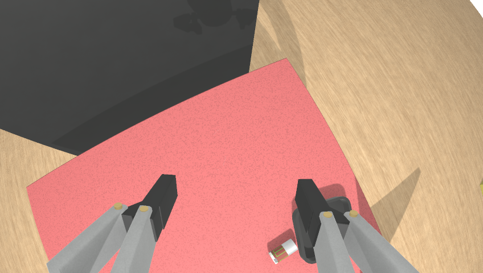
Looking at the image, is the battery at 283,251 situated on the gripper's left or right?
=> right
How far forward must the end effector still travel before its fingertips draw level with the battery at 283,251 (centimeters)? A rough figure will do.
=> 16 cm
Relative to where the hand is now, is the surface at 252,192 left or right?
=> right
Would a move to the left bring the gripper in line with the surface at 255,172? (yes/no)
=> no
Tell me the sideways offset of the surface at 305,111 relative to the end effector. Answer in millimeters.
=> 138 mm right
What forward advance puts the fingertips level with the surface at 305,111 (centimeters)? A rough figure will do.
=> 34 cm
